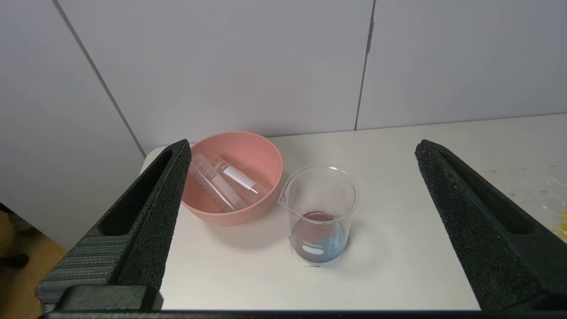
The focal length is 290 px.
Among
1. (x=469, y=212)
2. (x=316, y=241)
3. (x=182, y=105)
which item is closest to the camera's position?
(x=469, y=212)

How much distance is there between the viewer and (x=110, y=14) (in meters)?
0.36

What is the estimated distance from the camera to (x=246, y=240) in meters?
0.41

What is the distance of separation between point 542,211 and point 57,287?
0.52m

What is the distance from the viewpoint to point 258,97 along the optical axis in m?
0.47

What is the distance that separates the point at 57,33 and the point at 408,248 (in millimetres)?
542

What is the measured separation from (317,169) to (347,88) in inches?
7.36

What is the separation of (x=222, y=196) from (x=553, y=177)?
0.50 metres

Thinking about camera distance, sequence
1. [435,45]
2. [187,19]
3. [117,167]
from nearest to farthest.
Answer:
[187,19]
[435,45]
[117,167]

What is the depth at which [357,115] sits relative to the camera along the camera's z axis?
20.00 inches

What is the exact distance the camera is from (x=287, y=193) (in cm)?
32.8

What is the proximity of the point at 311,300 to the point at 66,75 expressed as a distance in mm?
464

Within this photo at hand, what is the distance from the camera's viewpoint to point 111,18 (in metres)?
0.36

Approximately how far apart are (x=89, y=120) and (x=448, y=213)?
547 mm

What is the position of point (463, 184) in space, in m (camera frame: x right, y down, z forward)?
(0.059, 0.009, 0.091)

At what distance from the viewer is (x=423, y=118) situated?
0.52 meters

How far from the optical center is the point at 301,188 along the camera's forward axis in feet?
1.16

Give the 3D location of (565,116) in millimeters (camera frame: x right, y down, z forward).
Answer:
(516, -75, 515)

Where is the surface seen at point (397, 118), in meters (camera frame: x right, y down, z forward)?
(0.211, -0.070, 0.517)

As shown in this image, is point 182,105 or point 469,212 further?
point 182,105

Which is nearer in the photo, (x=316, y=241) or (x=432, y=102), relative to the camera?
(x=316, y=241)

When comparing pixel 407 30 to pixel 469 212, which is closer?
pixel 469 212

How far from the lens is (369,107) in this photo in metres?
0.49
